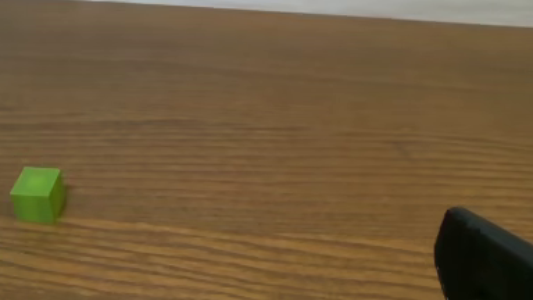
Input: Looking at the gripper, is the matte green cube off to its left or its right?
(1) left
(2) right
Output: 1
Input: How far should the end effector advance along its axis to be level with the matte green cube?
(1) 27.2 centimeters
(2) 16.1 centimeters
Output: 2
